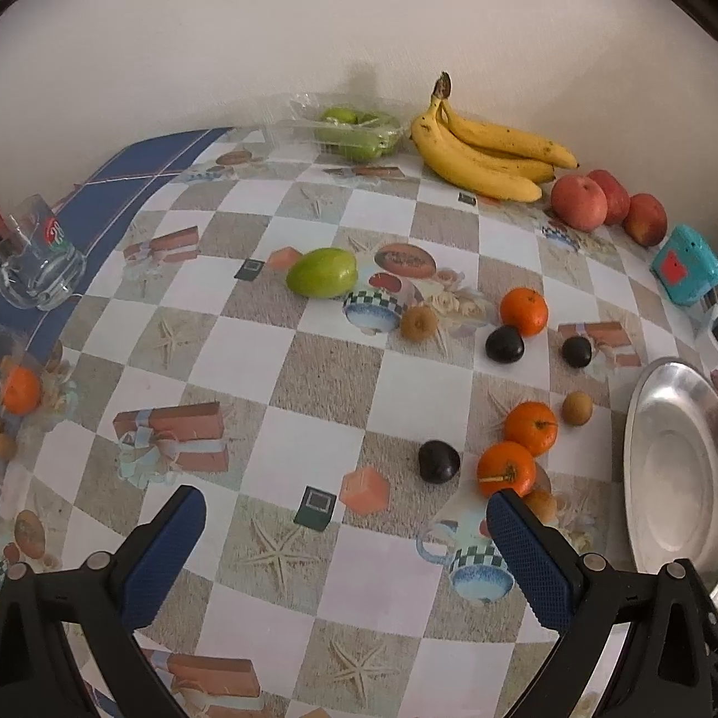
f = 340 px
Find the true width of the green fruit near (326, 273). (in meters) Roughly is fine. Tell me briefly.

0.05 metres wide.

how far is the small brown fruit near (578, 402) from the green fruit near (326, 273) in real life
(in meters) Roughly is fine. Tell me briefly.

Somewhere around 0.21 metres.

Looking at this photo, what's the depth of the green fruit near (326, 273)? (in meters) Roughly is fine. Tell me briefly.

About 0.23 metres.

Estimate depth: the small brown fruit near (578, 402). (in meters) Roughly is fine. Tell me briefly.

Depth: 0.20 metres.

